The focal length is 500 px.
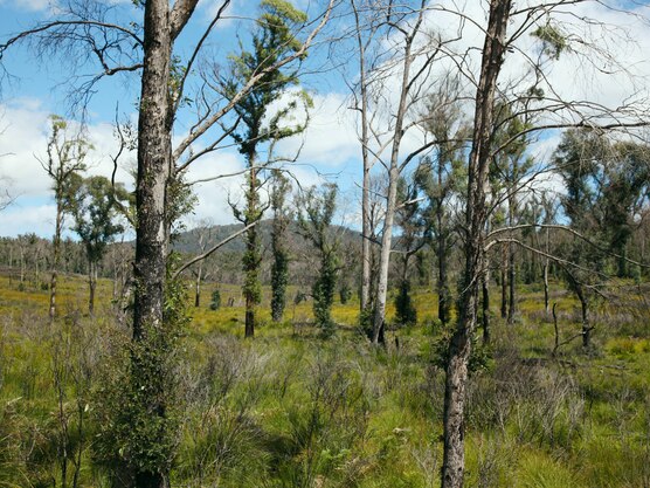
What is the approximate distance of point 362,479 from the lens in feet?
17.7

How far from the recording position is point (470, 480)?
5284 millimetres

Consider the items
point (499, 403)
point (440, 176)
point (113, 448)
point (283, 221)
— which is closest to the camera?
point (113, 448)

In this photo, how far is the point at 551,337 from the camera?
18853 mm

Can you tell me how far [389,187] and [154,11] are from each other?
9.60 metres

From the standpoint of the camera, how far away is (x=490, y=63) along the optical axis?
3.98m

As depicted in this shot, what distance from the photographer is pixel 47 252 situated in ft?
233

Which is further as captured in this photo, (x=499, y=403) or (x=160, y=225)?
(x=499, y=403)

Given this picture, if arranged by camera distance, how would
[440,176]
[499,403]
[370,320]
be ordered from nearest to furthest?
[499,403], [370,320], [440,176]

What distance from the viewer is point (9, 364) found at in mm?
8087

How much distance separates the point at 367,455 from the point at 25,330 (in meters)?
9.96

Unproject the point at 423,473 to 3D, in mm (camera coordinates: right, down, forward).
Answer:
(1012, 2353, 5122)

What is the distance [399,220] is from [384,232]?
16.5 metres

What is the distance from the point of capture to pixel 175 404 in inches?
190

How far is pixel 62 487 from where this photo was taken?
4.71 meters

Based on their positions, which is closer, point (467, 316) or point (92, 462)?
point (467, 316)

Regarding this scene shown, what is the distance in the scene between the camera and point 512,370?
9.11 m

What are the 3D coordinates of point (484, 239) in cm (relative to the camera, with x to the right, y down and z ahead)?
(124, -4, 389)

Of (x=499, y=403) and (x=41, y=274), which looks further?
(x=41, y=274)

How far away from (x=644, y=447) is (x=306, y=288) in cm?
3452

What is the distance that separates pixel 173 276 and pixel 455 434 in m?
3.46

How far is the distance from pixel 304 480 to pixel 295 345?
9.45 metres

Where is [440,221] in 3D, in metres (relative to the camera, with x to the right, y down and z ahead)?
(5.35, -1.03, 23.25)
